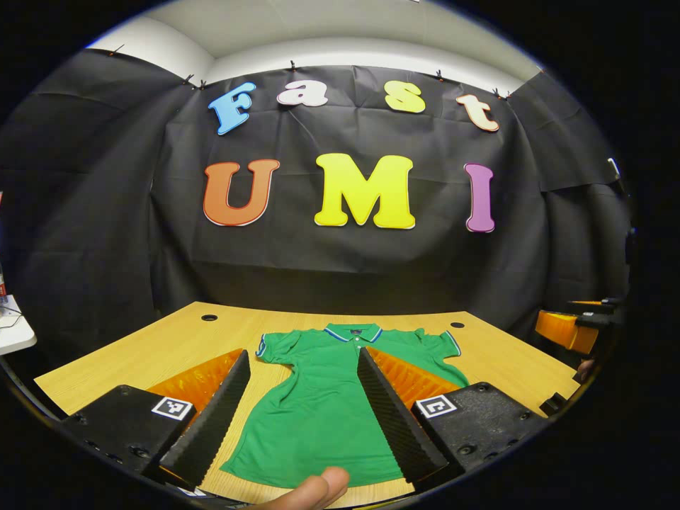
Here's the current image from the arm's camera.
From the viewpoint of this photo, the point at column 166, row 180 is 67cm away.
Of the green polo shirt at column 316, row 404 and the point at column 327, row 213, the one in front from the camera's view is the green polo shirt at column 316, row 404.
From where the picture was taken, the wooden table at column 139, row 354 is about 30cm away.
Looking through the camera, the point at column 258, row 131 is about 75cm away.
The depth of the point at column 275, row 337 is 51cm.
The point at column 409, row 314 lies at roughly 78cm from the camera.
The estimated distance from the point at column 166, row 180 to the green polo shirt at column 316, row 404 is 99cm.
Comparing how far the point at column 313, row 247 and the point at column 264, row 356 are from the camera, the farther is the point at column 313, row 247.
